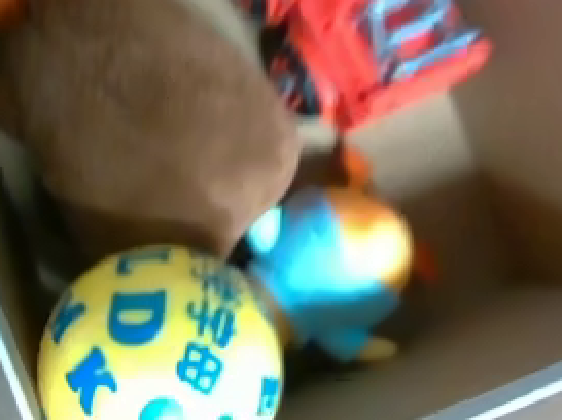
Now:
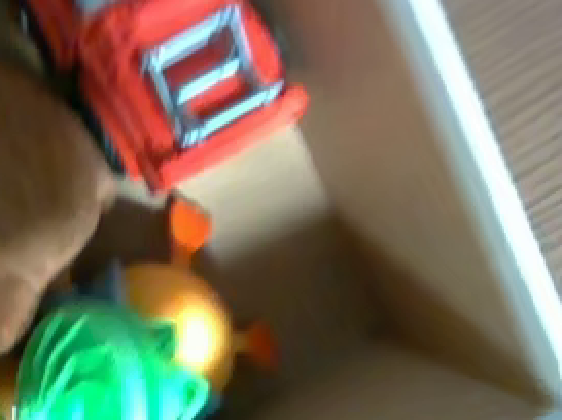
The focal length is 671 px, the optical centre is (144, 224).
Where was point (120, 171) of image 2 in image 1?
[313, 114]
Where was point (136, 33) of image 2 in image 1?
out of view
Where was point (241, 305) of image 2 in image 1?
hidden
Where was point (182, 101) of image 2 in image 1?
[393, 43]
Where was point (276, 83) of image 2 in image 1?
[473, 32]
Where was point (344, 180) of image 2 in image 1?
[497, 134]
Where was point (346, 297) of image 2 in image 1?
[487, 245]
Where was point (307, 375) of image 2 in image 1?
[450, 310]
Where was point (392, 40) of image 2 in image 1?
out of view
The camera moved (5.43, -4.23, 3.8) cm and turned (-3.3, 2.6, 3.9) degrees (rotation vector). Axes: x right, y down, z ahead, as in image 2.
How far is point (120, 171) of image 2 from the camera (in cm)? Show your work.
In image 1: (313, 114)
Lens distortion: small
Without the rotation = (313, 114) rotated by (3.3, -2.6, -3.9) degrees = (274, 65)
Shift in x = 274 - 120 = 154 px
Pixels from centre = 274 - 144 = 130 px
Depth = (focal length * move right - pixels from centre * move ahead) / shift = (671 * 5.43 - 130 * 3.8) / 154 = (3643.53 - 494) / 154 = 3149.53 / 154 = 20.5 cm
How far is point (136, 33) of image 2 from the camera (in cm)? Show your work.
In image 1: out of view, so can't triangulate
Depth ≈ 16.8 cm
